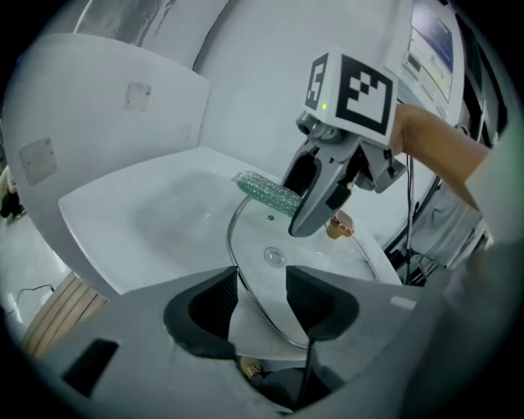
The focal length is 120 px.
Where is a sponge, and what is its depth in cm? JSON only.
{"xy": [257, 186], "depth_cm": 13.5}
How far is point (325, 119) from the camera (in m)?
0.07
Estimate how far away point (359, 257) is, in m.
0.25
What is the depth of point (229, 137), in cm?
39.6
